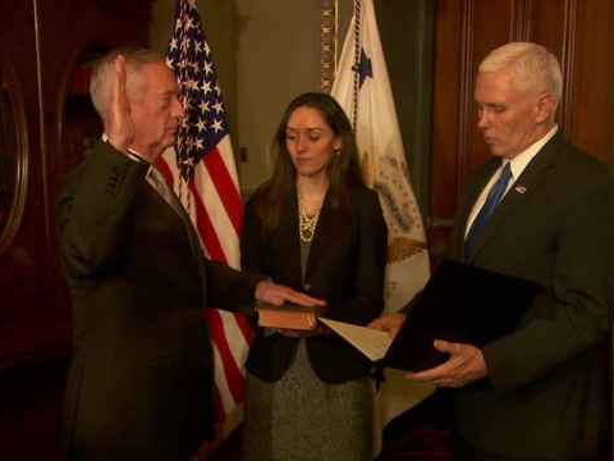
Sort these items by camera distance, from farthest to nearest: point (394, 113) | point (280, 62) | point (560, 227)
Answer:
point (280, 62) > point (394, 113) > point (560, 227)

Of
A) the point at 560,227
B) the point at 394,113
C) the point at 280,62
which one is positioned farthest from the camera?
the point at 280,62

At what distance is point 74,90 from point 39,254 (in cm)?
69

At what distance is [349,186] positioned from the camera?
74.7 inches

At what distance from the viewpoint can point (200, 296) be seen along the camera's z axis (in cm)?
148

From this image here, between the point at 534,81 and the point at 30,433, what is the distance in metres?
2.06

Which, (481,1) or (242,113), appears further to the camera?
(242,113)

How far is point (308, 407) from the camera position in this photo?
5.86ft

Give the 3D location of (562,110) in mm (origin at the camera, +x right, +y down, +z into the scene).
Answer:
(1083, -507, 2670)

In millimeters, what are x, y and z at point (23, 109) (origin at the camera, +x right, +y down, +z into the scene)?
(-1090, -465, 2468)

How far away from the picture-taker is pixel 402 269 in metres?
2.61

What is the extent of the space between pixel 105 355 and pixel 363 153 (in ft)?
5.20

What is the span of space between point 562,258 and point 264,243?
90 centimetres

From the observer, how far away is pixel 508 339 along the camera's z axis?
1263 mm

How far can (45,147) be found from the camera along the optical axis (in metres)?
2.55

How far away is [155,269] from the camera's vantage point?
134cm

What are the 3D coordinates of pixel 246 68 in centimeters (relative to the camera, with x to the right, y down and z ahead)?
(-33, -88, 346)

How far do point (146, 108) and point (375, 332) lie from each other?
0.75 metres

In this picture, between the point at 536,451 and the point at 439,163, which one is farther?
the point at 439,163

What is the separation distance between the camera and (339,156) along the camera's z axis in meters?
1.92

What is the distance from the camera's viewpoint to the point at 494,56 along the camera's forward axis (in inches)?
53.8

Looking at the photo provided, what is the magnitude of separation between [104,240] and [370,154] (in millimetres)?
1624

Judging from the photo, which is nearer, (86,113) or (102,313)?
(102,313)
